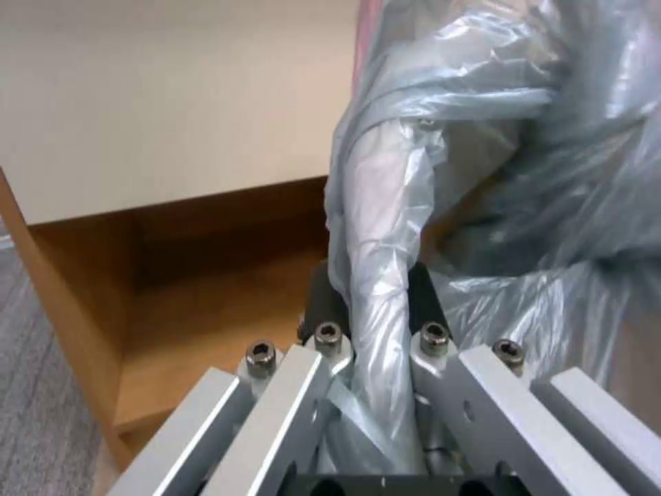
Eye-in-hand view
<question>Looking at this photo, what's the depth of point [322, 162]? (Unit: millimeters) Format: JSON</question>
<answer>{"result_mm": 323}</answer>
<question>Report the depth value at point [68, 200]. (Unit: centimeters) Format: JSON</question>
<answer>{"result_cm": 26.3}</answer>
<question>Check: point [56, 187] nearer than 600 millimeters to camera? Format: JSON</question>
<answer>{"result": true}</answer>
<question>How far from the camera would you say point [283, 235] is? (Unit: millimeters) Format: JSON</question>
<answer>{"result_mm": 641}</answer>
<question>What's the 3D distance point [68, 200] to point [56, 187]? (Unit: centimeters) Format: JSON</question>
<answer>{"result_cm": 1.0}</answer>
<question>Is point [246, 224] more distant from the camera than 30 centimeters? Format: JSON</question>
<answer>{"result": true}</answer>
